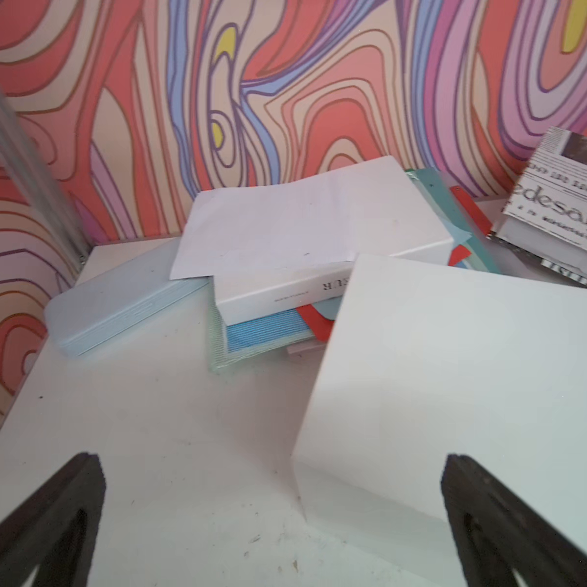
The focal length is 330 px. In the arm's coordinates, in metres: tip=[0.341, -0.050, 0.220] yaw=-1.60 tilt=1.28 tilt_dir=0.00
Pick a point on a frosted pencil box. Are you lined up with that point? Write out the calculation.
Frosted pencil box: at (121, 304)
Where the gripper would land if lowered straight down: (302, 535)
Gap right in the picture ≈ -0.221 m
Gap up in the picture ≈ 0.245 m
Picture right, in the arm's axes = (cos(yaw), sin(yaw)) = (cos(-1.60), sin(-1.60)) = (-0.029, -1.000)
Picture up, in the arm's axes = (-sin(yaw), cos(yaw)) = (1.000, -0.029)
Move = gap right × picture right + gap up × picture up = -0.221 × (-0.029, -1.000) + 0.245 × (1.000, -0.029) = (0.251, 0.214) m
New position = tip + move = (0.341, -0.050) + (0.251, 0.214) = (0.592, 0.164) m
Length of the move = √(0.251² + 0.214²) = 0.330 m
Lined up (within 0.02 m)? 0.330 ≥ 0.02, so no
